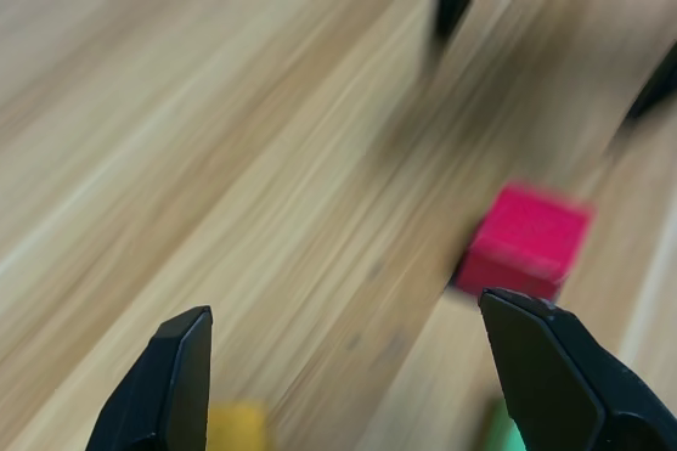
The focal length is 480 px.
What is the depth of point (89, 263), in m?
0.263
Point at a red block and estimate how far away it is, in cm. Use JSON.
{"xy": [524, 248], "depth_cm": 20.4}
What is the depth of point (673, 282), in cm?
23.2
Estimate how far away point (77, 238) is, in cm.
27.2
